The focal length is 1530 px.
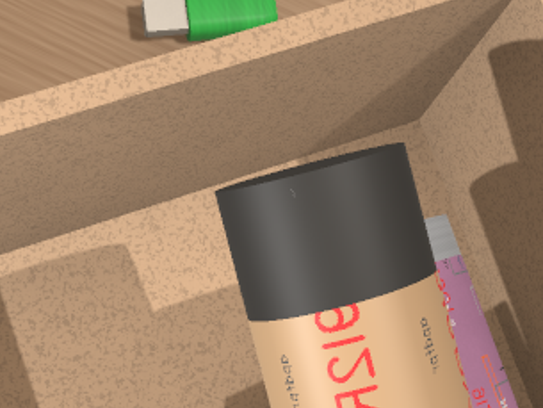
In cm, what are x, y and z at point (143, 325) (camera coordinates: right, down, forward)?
(-5.2, 4.9, 63.3)

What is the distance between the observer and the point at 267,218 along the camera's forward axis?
44.5 cm

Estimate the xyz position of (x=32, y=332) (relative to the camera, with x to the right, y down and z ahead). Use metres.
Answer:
(-0.096, 0.051, 0.626)

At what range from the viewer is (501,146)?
0.586m

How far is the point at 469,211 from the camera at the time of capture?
645 millimetres

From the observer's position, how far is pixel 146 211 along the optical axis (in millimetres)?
644

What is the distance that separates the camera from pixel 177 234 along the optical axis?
644 millimetres

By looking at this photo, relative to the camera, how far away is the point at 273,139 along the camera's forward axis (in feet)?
1.993

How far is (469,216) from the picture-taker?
0.647 meters

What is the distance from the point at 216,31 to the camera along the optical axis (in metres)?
0.656

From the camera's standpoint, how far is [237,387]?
632 mm
